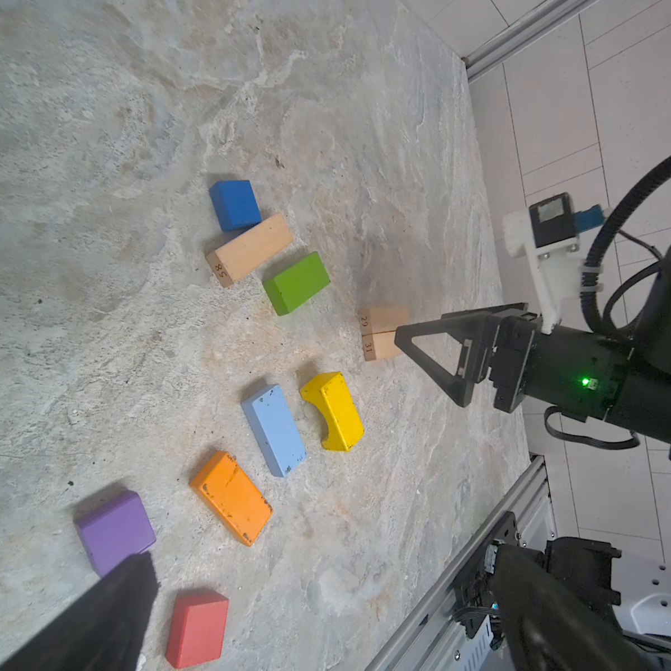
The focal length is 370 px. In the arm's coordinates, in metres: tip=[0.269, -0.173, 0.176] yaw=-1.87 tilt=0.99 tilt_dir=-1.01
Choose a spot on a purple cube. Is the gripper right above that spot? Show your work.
Purple cube: pixel (115, 529)
Where the gripper would land: (116, 509)
Error right in the picture ~ 0.001 m
Error up in the picture ~ -0.009 m
Picture right, in the arm's axes = (cos(yaw), sin(yaw)) = (cos(-1.87), sin(-1.87)) = (-0.295, -0.956)
Picture up, in the arm's axes = (-sin(yaw), cos(yaw)) = (0.956, -0.295)
Move = error right * picture right + error up * picture up = 0.001 * (-0.295, -0.956) + (-0.009) * (0.956, -0.295) = (-0.009, 0.002) m
Target = tip + move = (0.269, -0.173) + (-0.009, 0.002) = (0.260, -0.171) m
Distance to move = sqrt((-0.009)**2 + 0.002**2) = 0.009 m
Lined up (within 0.02 m)? 0.009 < 0.02, so yes
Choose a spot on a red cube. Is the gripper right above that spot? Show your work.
Red cube: pixel (201, 611)
Where the gripper would land: (116, 509)
Error right in the picture ~ 0.055 m
Error up in the picture ~ -0.060 m
Picture right, in the arm's axes = (cos(yaw), sin(yaw)) = (cos(-1.87), sin(-1.87)) = (-0.295, -0.956)
Picture up, in the arm's axes = (-sin(yaw), cos(yaw)) = (0.956, -0.295)
Move = error right * picture right + error up * picture up = 0.055 * (-0.295, -0.956) + (-0.060) * (0.956, -0.295) = (-0.074, -0.035) m
Target = tip + move = (0.269, -0.173) + (-0.074, -0.035) = (0.195, -0.208) m
Distance to move = sqrt((-0.074)**2 + (-0.035)**2) = 0.082 m
Lined up (within 0.02 m)? 0.082 >= 0.02, so no
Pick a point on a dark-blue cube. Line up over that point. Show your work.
Dark-blue cube: pixel (230, 194)
Where the gripper would land: (116, 509)
Error right in the picture ~ 0.054 m
Error up in the picture ~ 0.200 m
Picture right, in the arm's axes = (cos(yaw), sin(yaw)) = (cos(-1.87), sin(-1.87)) = (-0.295, -0.956)
Picture up, in the arm's axes = (-sin(yaw), cos(yaw)) = (0.956, -0.295)
Move = error right * picture right + error up * picture up = 0.054 * (-0.295, -0.956) + 0.200 * (0.956, -0.295) = (0.175, -0.111) m
Target = tip + move = (0.269, -0.173) + (0.175, -0.111) = (0.444, -0.284) m
Distance to move = sqrt(0.175**2 + (-0.111)**2) = 0.207 m
Lined up before moving (within 0.02 m)? 0.207 >= 0.02, so no
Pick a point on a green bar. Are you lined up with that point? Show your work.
Green bar: pixel (301, 280)
Where the gripper would land: (116, 509)
Error right in the picture ~ 0.125 m
Error up in the picture ~ 0.158 m
Picture right, in the arm's axes = (cos(yaw), sin(yaw)) = (cos(-1.87), sin(-1.87)) = (-0.295, -0.956)
Picture up, in the arm's axes = (-sin(yaw), cos(yaw)) = (0.956, -0.295)
Move = error right * picture right + error up * picture up = 0.125 * (-0.295, -0.956) + 0.158 * (0.956, -0.295) = (0.114, -0.166) m
Target = tip + move = (0.269, -0.173) + (0.114, -0.166) = (0.383, -0.339) m
Distance to move = sqrt(0.114**2 + (-0.166)**2) = 0.201 m
Lined up (within 0.02 m)? 0.201 >= 0.02, so no
